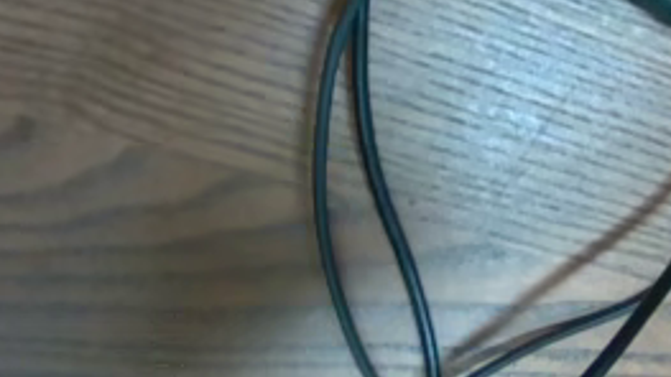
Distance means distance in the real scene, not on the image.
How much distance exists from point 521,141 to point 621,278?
0.060m

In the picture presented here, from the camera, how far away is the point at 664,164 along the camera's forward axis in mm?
267

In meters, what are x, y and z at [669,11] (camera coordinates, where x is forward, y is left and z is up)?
(0.255, -0.106, 0.057)

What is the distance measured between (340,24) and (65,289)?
11.6 centimetres

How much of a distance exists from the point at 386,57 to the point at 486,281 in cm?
7.9

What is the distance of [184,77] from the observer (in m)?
0.264

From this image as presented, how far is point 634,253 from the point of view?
0.271 metres

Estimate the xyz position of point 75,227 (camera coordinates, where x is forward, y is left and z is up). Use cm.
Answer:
(27.0, 7.6, -1.3)

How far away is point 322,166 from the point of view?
0.264 meters

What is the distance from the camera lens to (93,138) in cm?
26.7

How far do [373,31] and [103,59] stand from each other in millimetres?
78

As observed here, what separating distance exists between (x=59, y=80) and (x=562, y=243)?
6.30 inches

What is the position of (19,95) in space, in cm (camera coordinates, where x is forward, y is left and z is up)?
(26.5, 8.8, 2.5)

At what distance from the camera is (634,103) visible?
264 millimetres

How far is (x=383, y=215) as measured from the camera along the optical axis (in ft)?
0.877

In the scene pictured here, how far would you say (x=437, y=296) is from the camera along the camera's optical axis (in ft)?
0.897

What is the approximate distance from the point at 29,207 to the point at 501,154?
0.143m

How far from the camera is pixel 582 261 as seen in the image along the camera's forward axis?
0.272 metres
